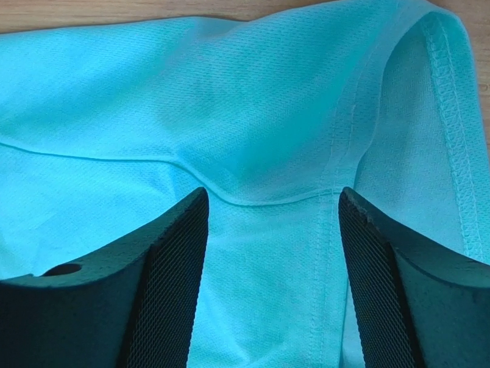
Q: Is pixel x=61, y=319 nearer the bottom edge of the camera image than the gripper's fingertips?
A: Yes.
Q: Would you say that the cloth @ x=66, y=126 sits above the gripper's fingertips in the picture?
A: Yes.
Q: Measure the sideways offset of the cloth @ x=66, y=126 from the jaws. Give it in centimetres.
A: 10 cm to the left or so.
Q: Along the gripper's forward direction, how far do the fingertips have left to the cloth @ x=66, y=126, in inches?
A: Looks like 2 in.
